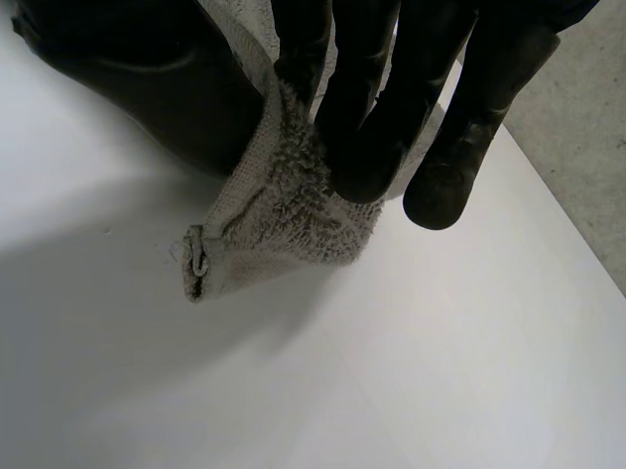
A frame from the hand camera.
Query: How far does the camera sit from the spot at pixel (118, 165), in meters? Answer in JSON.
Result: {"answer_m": 0.16}
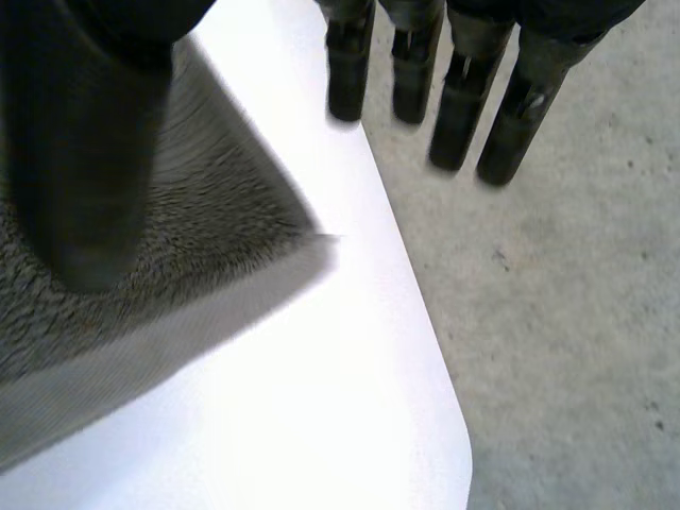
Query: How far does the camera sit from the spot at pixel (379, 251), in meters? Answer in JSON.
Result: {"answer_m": 0.46}
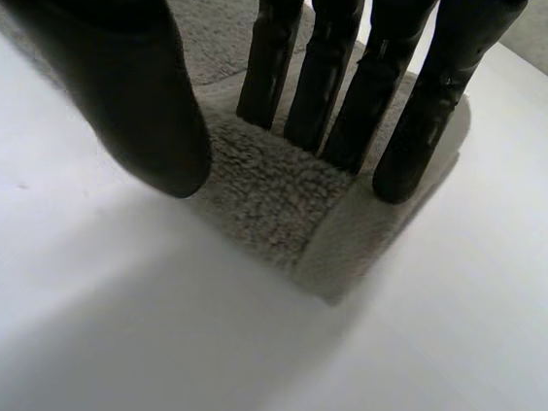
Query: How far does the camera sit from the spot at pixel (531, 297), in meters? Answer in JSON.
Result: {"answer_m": 0.18}
